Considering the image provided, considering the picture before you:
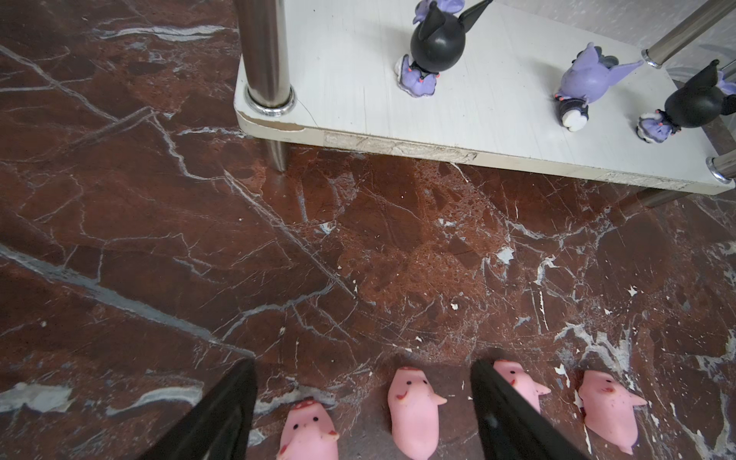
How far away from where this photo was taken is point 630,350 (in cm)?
24.8

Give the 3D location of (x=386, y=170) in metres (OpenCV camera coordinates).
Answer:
(0.020, -0.052, 0.248)

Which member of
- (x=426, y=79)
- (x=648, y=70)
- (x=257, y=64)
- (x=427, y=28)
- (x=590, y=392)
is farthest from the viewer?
(x=648, y=70)

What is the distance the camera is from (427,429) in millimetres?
157

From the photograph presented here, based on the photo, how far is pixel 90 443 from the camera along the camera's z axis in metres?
0.14

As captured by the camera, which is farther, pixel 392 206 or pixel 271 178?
pixel 392 206

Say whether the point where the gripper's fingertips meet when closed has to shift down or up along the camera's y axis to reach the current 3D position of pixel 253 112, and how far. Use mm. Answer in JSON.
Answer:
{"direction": "up", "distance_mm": 116}

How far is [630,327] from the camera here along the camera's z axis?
257mm

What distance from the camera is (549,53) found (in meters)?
0.28

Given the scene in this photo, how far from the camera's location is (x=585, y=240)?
28.4 cm

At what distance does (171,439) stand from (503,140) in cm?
24.1

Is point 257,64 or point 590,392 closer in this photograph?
point 257,64

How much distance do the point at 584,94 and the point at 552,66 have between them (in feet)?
0.22

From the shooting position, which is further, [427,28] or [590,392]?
[590,392]

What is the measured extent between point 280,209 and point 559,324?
268 millimetres

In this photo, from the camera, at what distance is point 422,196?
0.25 meters

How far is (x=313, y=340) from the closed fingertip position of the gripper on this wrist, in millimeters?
96

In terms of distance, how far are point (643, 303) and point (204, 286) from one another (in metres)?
0.42

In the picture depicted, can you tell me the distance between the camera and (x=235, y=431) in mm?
82

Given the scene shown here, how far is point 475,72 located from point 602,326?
256 millimetres

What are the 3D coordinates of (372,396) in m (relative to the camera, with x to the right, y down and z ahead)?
(0.004, 0.108, 0.178)

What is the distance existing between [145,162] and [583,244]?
417mm

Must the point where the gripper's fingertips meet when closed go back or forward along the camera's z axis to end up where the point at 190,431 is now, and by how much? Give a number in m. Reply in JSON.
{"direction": "back", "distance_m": 0.032}

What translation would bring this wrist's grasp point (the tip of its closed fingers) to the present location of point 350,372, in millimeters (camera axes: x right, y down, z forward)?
(-11, 44, 84)

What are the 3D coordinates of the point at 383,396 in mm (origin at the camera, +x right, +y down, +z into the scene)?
(12, 109, 179)

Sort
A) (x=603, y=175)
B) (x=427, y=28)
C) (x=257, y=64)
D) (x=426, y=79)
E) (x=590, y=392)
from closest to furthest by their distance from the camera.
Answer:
(x=257, y=64) < (x=427, y=28) < (x=426, y=79) < (x=590, y=392) < (x=603, y=175)

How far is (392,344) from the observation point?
0.635 feet
